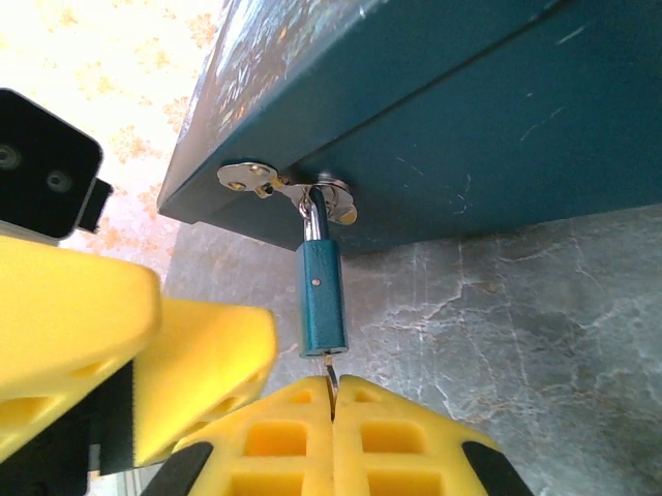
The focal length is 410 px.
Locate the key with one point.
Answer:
(331,369)

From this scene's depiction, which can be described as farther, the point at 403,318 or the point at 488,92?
the point at 403,318

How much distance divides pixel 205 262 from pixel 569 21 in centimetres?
40.3

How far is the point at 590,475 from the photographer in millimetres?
89

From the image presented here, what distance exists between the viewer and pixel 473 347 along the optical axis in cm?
12.2

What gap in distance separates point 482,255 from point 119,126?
0.625 meters

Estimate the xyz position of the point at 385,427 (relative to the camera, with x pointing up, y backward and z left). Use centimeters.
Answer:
(-3.3, -7.2, -0.9)

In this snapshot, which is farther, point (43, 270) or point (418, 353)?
point (418, 353)

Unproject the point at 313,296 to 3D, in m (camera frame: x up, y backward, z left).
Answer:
(-0.011, -0.089, 0.005)

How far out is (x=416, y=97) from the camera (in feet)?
0.231

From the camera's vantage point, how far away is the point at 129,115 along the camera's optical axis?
60.5 cm

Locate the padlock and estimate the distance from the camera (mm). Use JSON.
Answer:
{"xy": [322, 300], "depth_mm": 89}

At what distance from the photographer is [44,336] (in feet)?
0.223

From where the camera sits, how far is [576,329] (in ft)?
0.323

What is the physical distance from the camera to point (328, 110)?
2.98 inches

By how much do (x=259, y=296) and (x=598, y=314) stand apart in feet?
0.704

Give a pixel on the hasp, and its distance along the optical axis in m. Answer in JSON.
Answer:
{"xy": [277, 183], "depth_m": 0.106}

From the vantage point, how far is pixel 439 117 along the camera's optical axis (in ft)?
0.245

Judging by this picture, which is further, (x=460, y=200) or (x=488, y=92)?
(x=460, y=200)

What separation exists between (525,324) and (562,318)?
1.0cm
